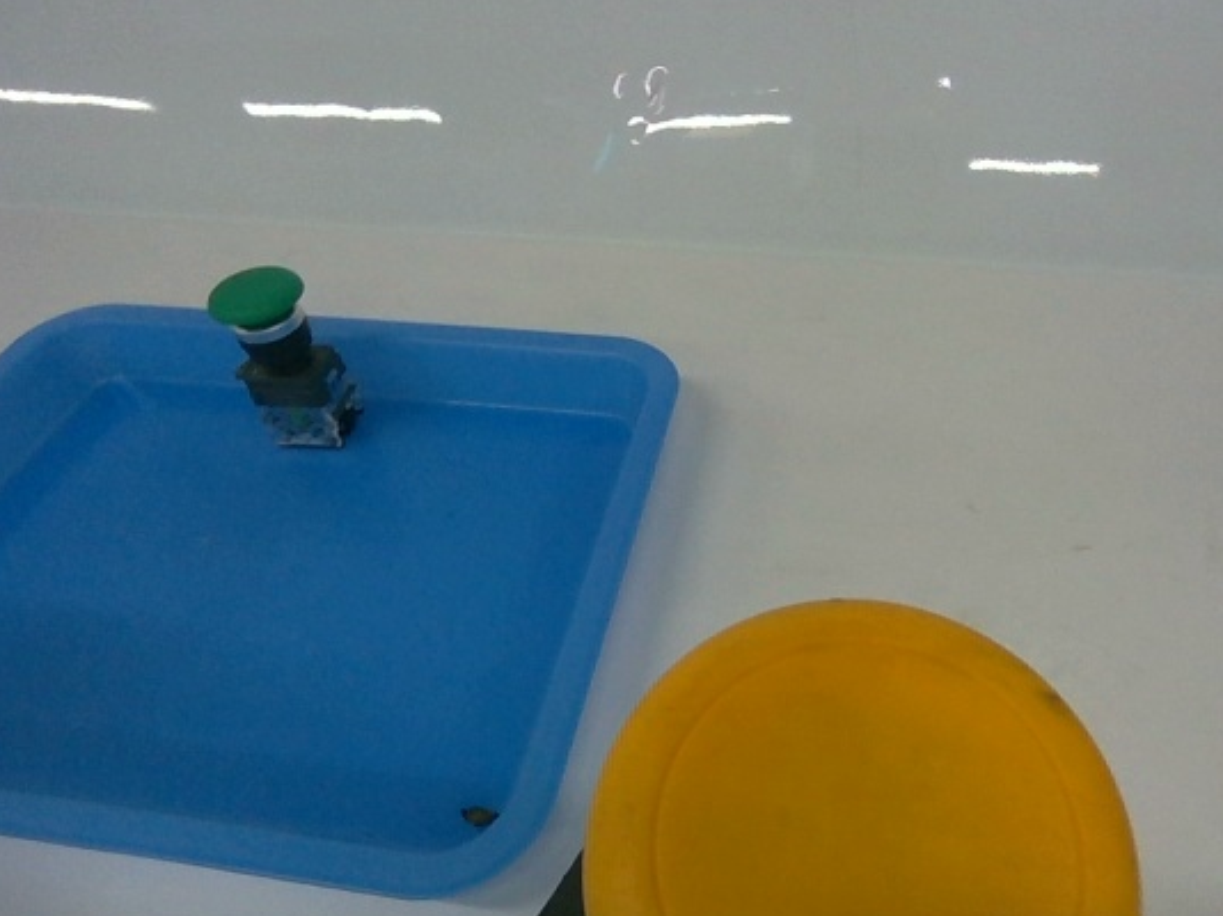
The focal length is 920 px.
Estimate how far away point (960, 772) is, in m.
0.065
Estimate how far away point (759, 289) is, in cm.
50.1
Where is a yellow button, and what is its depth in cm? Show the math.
Position in the image: (862, 866)
Edge pixels: (585, 847), (1134, 847)
Apparent span = 1134 - 585 = 549 px
Real span ~ 3.9 cm
Distance from the camera = focal length * real span / apparent span = 920 * 3.9 / 549 = 6.5 cm
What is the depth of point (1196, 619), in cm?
35.1
